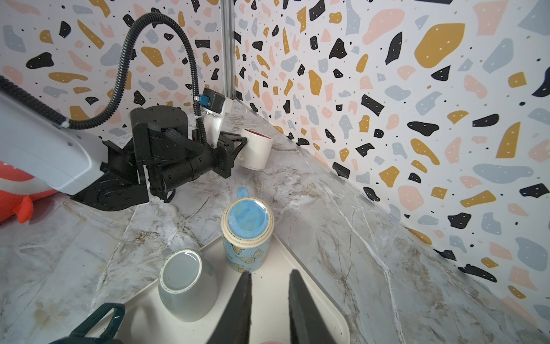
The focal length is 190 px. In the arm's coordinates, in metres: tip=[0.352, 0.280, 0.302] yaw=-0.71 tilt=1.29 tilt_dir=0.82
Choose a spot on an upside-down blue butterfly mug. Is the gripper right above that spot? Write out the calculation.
Upside-down blue butterfly mug: pixel (246, 235)
Where the gripper would land: below the image
Gap right in the image ≈ -0.018 m
Gap up in the image ≈ 0.112 m
Image right, in the arm's axes = (cos(yaw), sin(yaw)) = (cos(-0.71), sin(-0.71)) = (0.758, -0.652)
Image up, in the arm's axes = (-sin(yaw), cos(yaw)) = (0.652, 0.758)
Move = gap right × image right + gap up × image up = -0.018 × (0.758, -0.652) + 0.112 × (0.652, 0.758) = (0.059, 0.097) m
Goal = tip + move = (0.352, 0.280) + (0.059, 0.097) = (0.411, 0.377) m
Distance to move = √(0.059² + 0.097²) = 0.114 m
Lined up (within 0.02 m)? 0.114 ≥ 0.02, so no
